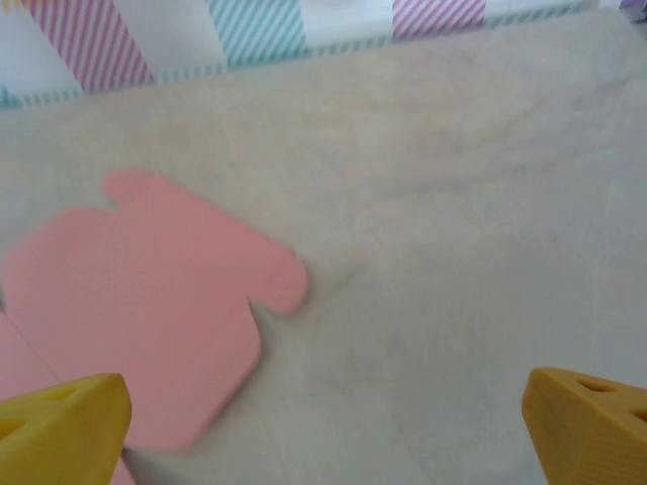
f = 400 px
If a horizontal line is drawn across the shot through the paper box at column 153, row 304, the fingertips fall below it.
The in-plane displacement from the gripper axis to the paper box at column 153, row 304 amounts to 4 inches left and 3 inches down.
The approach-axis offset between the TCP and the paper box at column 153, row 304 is 6 inches.
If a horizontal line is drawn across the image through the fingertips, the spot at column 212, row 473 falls below it.
